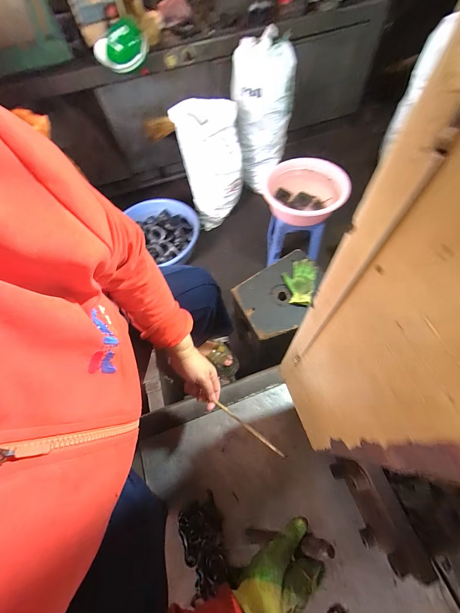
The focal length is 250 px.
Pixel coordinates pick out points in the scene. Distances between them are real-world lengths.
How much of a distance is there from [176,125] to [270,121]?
0.706m

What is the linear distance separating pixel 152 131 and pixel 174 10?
79.0cm

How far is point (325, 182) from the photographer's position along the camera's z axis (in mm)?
1461

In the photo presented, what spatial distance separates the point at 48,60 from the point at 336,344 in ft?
7.898

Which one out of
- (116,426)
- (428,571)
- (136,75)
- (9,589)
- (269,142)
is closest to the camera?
(9,589)

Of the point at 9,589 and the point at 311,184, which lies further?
the point at 311,184

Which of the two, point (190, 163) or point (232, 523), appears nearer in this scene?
point (232, 523)

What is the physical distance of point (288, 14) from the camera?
192.9 centimetres

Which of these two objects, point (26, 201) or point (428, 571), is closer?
point (26, 201)

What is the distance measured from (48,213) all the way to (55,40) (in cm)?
228.4

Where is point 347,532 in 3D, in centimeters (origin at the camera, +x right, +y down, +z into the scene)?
(23.0, 44.2, 49.8)

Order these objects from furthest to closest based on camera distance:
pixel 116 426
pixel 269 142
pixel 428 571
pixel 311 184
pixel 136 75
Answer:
pixel 269 142
pixel 136 75
pixel 311 184
pixel 428 571
pixel 116 426

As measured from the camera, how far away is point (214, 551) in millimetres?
459

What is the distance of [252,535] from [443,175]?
0.602m

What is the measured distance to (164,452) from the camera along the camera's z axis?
554 millimetres

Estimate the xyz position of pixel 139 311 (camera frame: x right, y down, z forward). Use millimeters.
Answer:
(-145, 7, 405)

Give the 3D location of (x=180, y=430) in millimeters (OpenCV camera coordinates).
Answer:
(-112, 278, 573)

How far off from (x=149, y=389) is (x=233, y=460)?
1.194 feet

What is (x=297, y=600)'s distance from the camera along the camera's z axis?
0.299m

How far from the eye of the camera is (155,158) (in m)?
2.059

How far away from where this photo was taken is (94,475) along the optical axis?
0.188m

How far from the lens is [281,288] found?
1.062 m

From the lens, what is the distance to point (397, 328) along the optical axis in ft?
0.459
